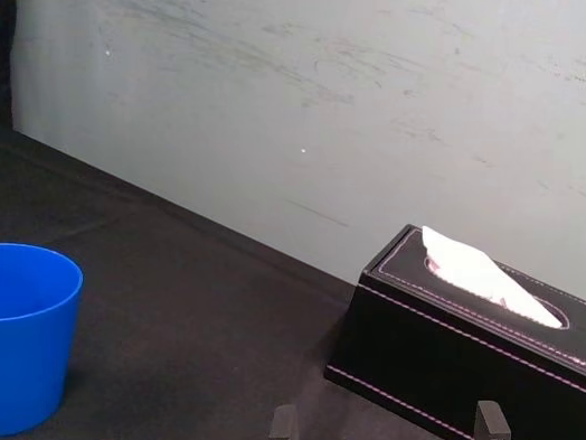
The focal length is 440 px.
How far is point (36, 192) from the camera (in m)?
0.43
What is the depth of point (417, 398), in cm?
30.9
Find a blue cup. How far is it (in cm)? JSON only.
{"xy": [30, 337], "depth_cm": 19.1}
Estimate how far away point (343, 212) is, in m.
0.72
